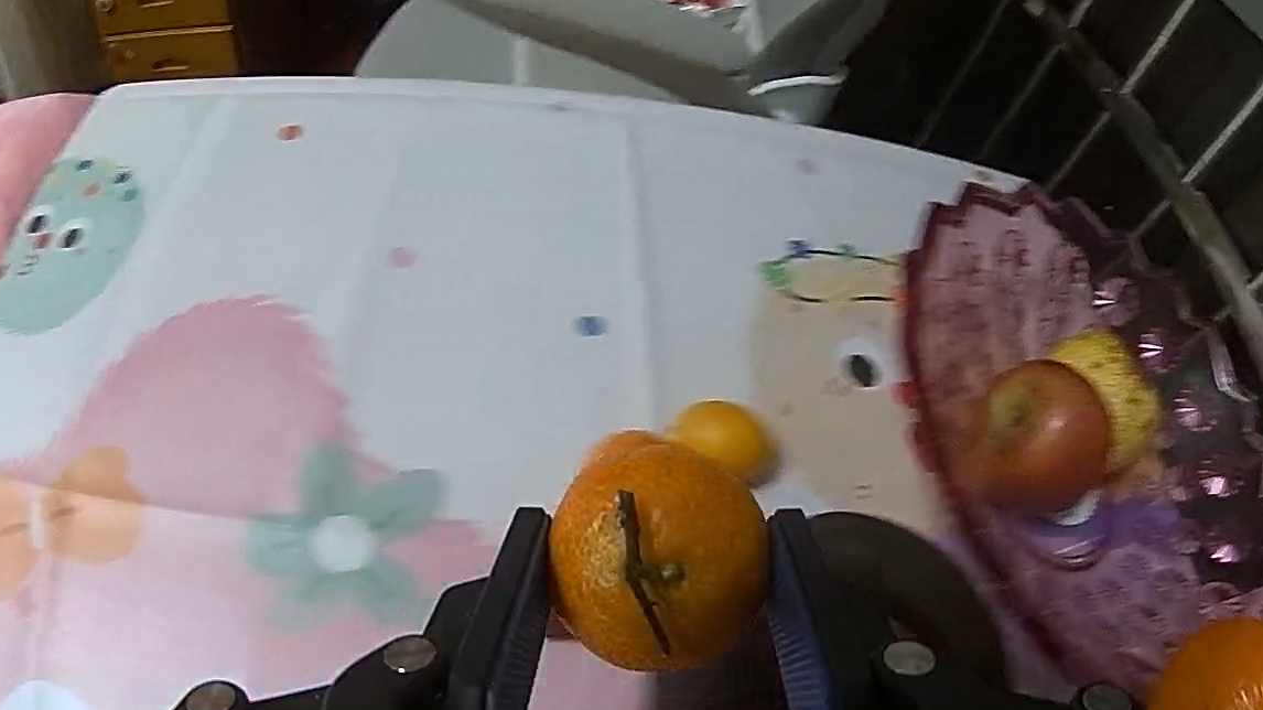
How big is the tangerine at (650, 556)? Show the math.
Real size ≈ 3.5 cm
Opposite edges: (551, 562), (766, 550)
Size in the image = sqrt((766 - 551)^2 + (562 - 550)^2) = 215 px
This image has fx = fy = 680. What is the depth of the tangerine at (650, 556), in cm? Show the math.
Depth = focal length * real size / size in the image = 680 * 3.5 / 215 = 11.1 cm
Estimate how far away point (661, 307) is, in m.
0.304
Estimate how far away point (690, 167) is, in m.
0.359
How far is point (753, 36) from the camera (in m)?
0.563
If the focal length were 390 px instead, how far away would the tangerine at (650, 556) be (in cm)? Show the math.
Depth = focal length * real size / size in the image = 390 * 3.5 / 215 = 6.3 cm
